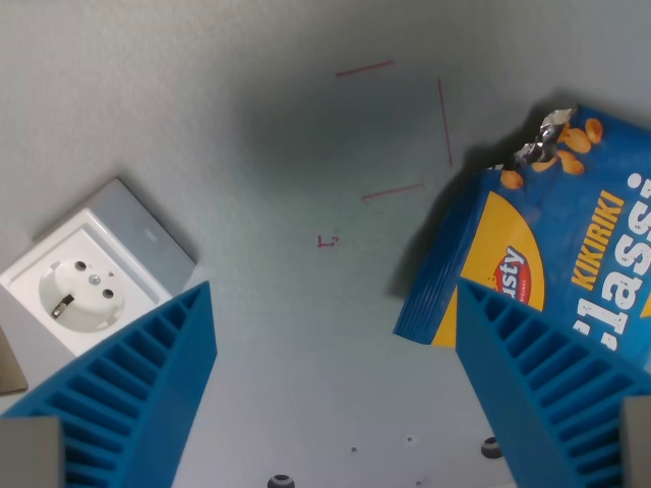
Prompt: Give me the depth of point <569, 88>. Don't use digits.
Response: thirty-one centimetres

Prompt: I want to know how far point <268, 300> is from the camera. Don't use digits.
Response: thirty-six centimetres

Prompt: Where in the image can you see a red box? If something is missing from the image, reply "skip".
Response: skip

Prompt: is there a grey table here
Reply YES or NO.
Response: YES

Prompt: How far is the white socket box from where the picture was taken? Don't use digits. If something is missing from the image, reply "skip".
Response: thirty-one centimetres

